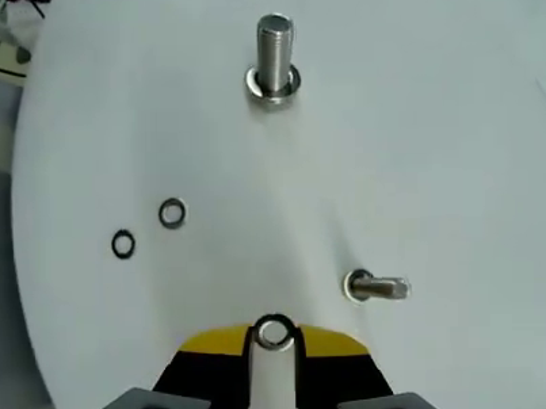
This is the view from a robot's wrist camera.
So which is further, point (122, 174) or the washer @ (273, 332)?
point (122, 174)
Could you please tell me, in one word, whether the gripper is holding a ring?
Yes
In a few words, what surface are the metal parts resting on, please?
A plain white tabletop
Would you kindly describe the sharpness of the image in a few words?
Slightly soft and blurry
